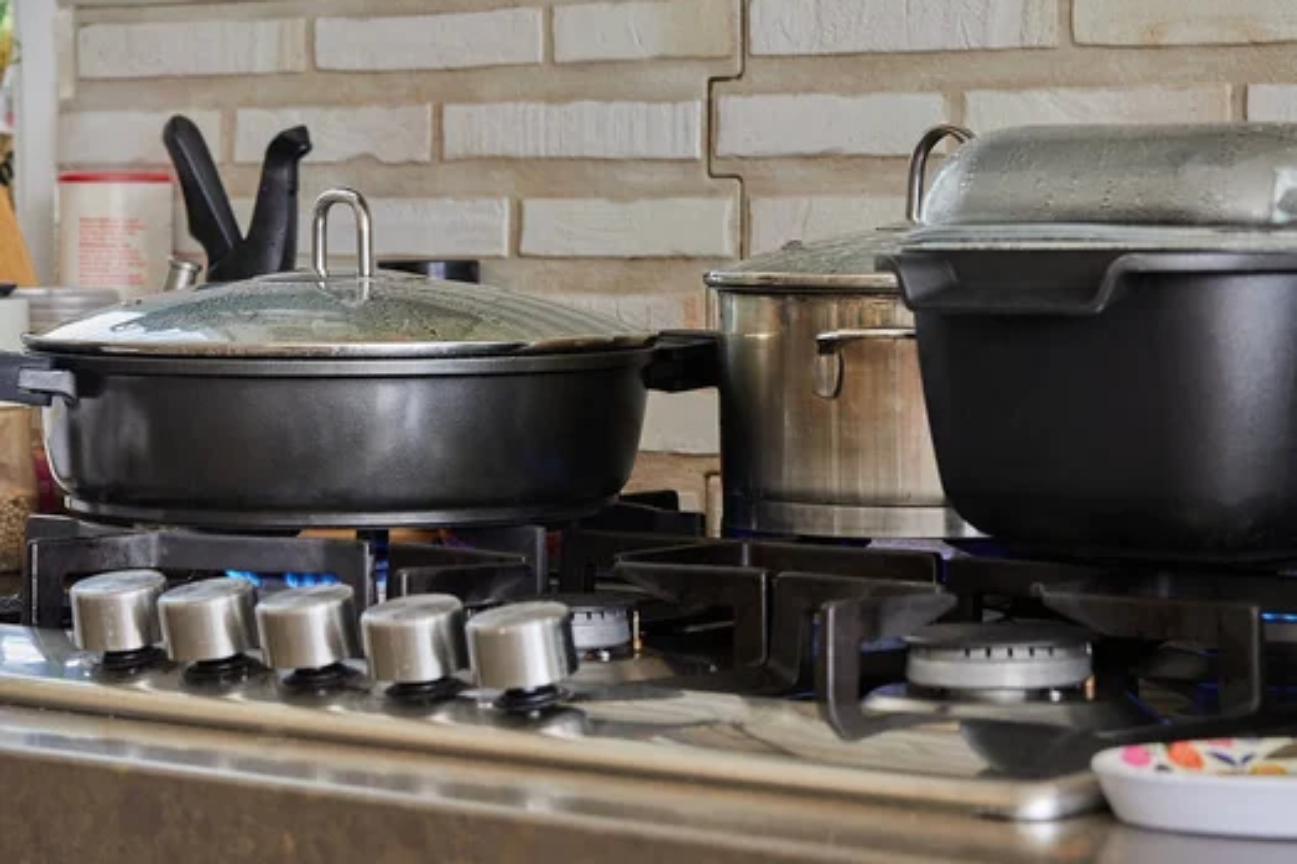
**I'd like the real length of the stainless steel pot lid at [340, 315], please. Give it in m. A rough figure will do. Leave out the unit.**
0.3

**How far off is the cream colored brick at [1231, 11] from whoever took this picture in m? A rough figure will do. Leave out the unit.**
2.3

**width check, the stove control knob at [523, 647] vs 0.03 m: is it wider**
yes

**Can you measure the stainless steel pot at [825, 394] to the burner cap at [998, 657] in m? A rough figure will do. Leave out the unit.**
0.4

